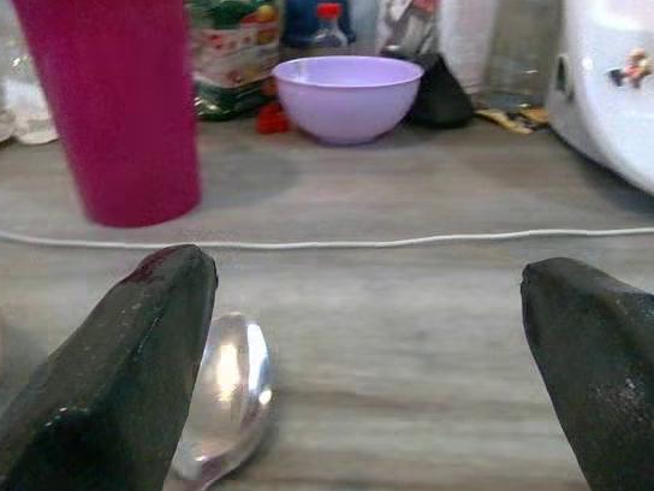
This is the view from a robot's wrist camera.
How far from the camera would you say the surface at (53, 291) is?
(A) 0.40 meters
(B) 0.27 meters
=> B
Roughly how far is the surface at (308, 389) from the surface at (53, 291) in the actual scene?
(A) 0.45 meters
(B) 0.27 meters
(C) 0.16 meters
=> C
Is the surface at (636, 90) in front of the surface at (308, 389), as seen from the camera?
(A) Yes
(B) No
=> B
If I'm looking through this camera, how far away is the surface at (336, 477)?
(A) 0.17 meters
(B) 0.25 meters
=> A
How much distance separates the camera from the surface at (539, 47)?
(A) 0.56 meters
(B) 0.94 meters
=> A
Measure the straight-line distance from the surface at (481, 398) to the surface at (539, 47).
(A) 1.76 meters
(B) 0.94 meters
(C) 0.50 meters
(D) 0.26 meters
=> C
